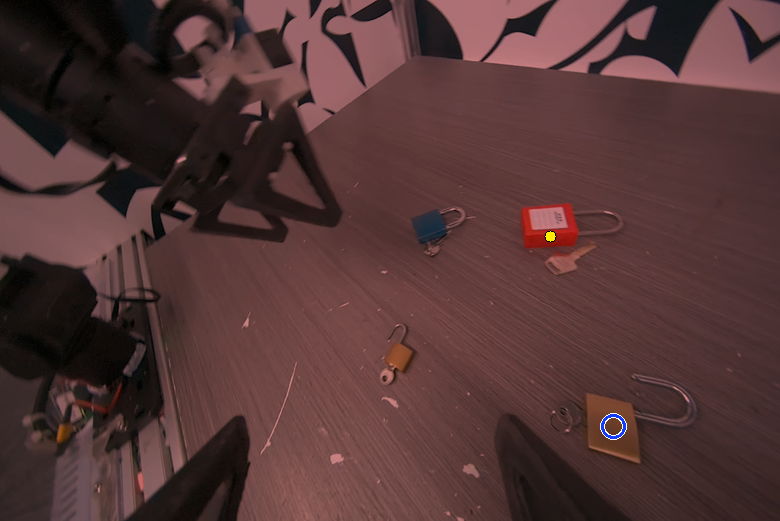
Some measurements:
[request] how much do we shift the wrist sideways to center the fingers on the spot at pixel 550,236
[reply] right: 17.6cm
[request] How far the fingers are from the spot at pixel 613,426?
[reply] around 19.7cm
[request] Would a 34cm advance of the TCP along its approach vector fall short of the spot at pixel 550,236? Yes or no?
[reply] no
